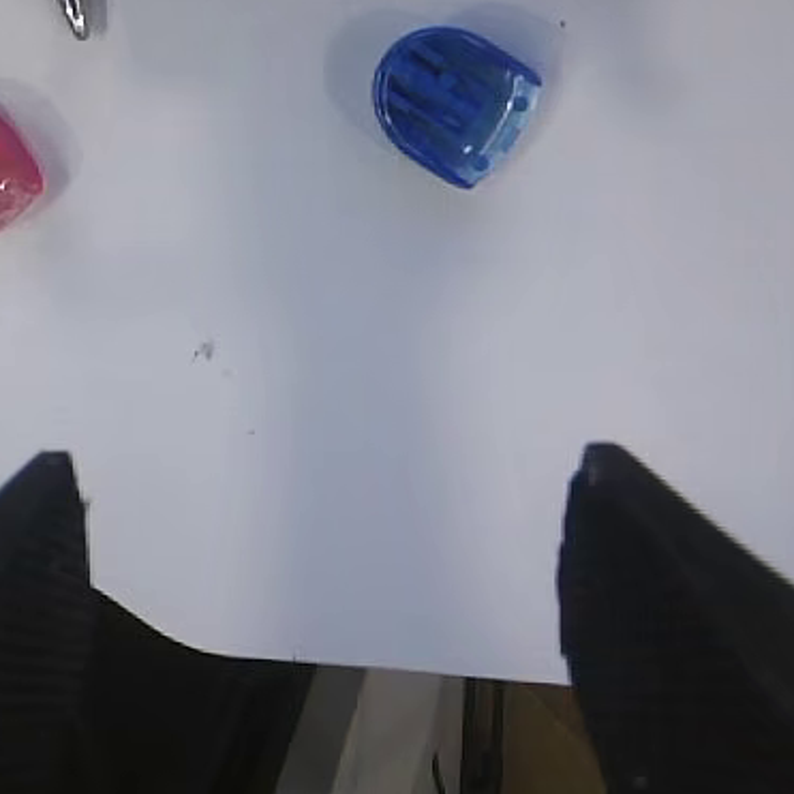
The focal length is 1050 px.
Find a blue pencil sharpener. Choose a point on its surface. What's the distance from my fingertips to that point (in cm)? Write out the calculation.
Where the fingertips would meet: at (317, 476), depth: about 12.1 cm
Blue pencil sharpener: at (454, 95), depth: about 27.2 cm
Forward = object depth - fingertip depth = 27.2 - 12.1 = 15.1 cm
Right of the fingertips: about 3.4 cm
Down from the fingertips: about -6.7 cm
Total distance = sqrt(forward^2 + right^2 + down^2) = sqrt(15.1^2 + 3.4^2 + (-6.7)^2) = 16.9 cm
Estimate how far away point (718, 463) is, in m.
0.291
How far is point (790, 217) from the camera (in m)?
0.277
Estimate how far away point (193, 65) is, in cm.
29.9
